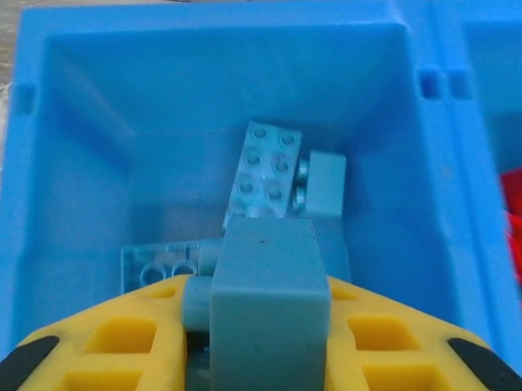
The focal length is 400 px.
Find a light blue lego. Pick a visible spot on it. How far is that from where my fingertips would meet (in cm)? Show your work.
Where the fingertips would meet: pixel (251, 298), depth: about 9.3 cm
Light blue lego: pixel (267, 260), depth: about 6.8 cm
Forward = object depth - fingertip depth = 6.8 - 9.3 = -2.5 cm
Right of the fingertips: about 0.2 cm
Down from the fingertips: about -1.6 cm
Total distance = sqrt(forward^2 + right^2 + down^2) = sqrt((-2.5)^2 + 0.2^2 + (-1.6)^2) = 3.0 cm
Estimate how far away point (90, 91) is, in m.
0.175
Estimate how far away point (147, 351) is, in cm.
6.7
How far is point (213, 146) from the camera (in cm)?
24.0
